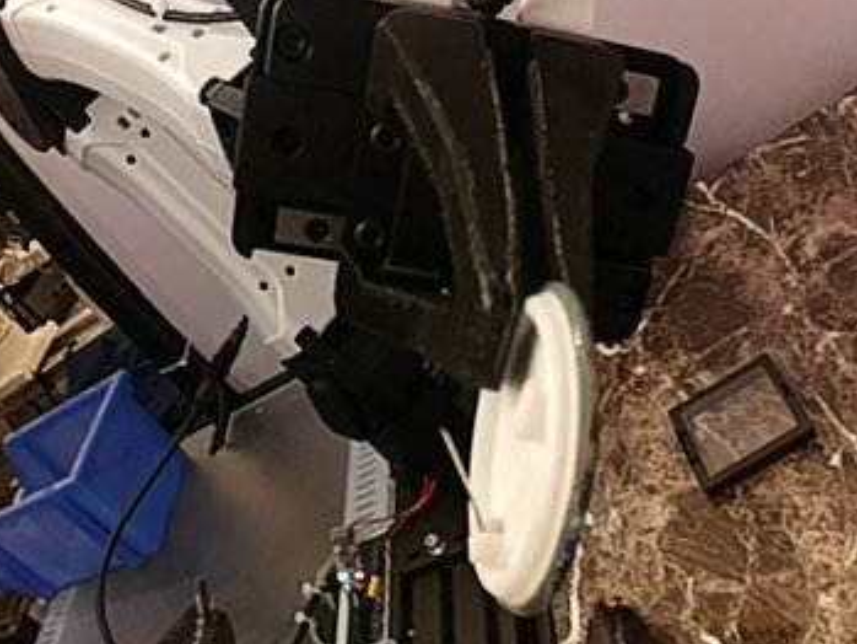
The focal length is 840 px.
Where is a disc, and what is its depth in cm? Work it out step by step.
Position in the image: (534, 424)
Edges: (525, 613), (538, 291)
Span in pixels = √((538 − 525)² + (613 − 291)²) = 322 px
Physical span ≈ 4.1 cm
Distance = focal length × physical span / span in pixels = 840 × 4.1 / 322 = 10.7 cm
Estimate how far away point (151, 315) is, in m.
0.77
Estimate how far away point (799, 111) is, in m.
0.64
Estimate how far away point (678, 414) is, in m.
0.47
